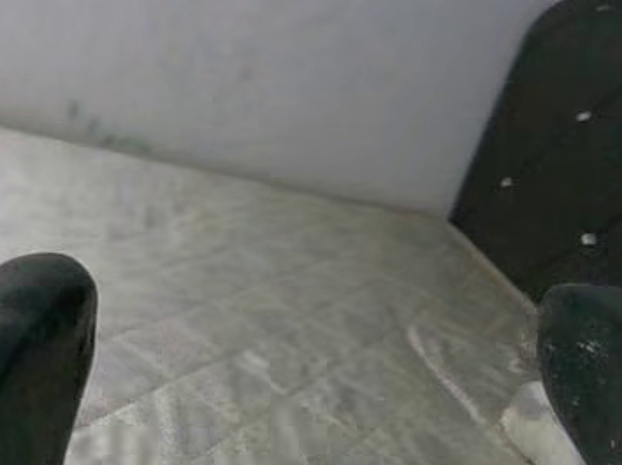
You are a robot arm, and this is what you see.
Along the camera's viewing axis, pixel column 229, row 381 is 31.7 in out.
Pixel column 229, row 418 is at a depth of 29.3 in.
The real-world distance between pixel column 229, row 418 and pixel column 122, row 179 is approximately 24.9 in.
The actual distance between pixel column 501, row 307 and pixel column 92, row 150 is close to 31.6 in.
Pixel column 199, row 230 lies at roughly 45.5 in from the camera.
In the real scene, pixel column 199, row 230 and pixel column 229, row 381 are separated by 15.8 in, point to point.
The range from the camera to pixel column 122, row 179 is 49.2 in.
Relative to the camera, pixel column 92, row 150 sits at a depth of 52.7 in.
